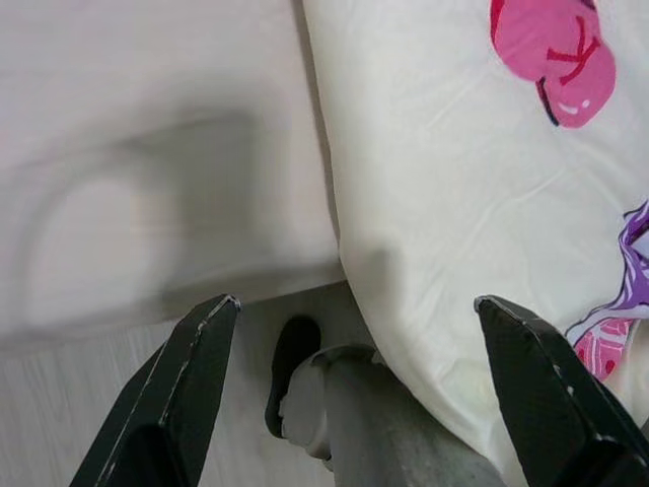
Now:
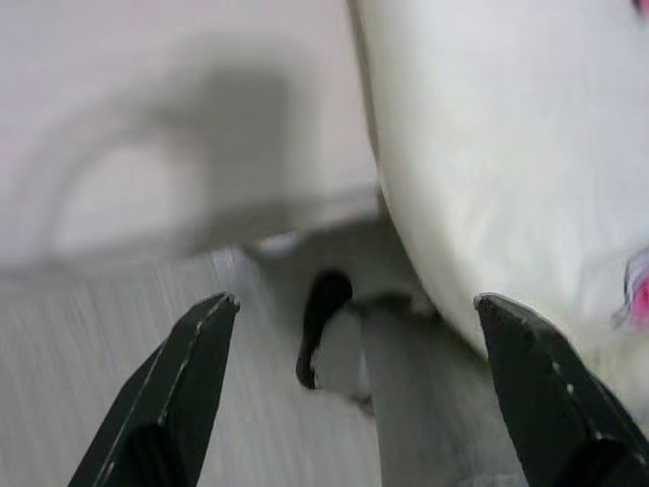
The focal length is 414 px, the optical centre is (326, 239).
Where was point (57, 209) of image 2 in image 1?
[25, 282]
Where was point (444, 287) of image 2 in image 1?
[398, 357]
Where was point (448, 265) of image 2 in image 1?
[401, 337]
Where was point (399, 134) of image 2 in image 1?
[355, 216]
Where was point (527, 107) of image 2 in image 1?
[468, 196]
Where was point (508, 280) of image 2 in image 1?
[456, 351]
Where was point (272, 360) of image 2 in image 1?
[240, 410]
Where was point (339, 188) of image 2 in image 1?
[301, 260]
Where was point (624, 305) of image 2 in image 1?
hidden
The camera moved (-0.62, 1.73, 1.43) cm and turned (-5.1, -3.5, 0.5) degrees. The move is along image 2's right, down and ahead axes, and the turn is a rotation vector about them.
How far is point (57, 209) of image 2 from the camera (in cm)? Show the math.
In image 1: (25, 282)
Lens distortion: small
Without the rotation = (25, 282) rotated by (5.1, 3.5, -0.5) degrees = (64, 246)
Disparity in y = 246 - 209 = 37 px
Pixels from centre = 246 - 239 = 7 px
Depth = (focal length * move down - pixels from centre * move ahead) / disparity = (414 * 1.73 - 7 * 1.43) / 37 = (716.22 - 10.01) / 37 = 706.21 / 37 = 19.1 cm
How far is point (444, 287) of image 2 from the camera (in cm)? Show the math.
In image 1: (398, 357)
Lens distortion: small
Without the rotation = (398, 357) rotated by (5.1, 3.5, -0.5) degrees = (423, 319)
Disparity in y = 319 - 287 = 32 px
Pixels from centre = 319 - 239 = 80 px
Depth = (focal length * move down - pixels from centre * move ahead) / disparity = (414 * 1.73 - 80 * 1.43) / 32 = (716.22 - 114.4) / 32 = 601.82 / 32 = 18.8 cm
